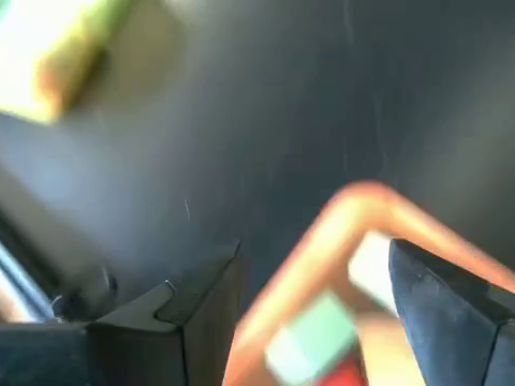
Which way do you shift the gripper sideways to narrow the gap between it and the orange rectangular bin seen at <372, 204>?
right
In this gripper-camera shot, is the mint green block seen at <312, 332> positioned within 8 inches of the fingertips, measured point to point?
Yes.
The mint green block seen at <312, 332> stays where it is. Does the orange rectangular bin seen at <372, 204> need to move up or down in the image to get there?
down
